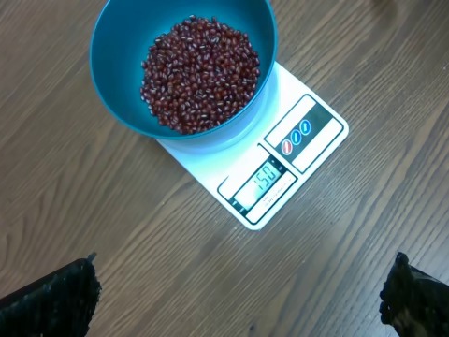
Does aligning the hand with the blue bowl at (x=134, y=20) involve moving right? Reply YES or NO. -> NO
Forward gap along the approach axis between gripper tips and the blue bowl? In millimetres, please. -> approximately 265 millimeters
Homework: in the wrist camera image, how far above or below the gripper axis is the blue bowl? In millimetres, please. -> 73 millimeters up
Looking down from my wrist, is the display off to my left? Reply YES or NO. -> NO
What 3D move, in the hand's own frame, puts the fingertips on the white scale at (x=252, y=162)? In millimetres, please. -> 6 millimeters to the right, 63 millimeters down and 221 millimeters forward
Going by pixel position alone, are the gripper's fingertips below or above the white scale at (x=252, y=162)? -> below
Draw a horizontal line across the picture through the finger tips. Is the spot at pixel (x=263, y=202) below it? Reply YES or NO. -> NO
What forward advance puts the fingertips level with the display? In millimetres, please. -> approximately 213 millimeters
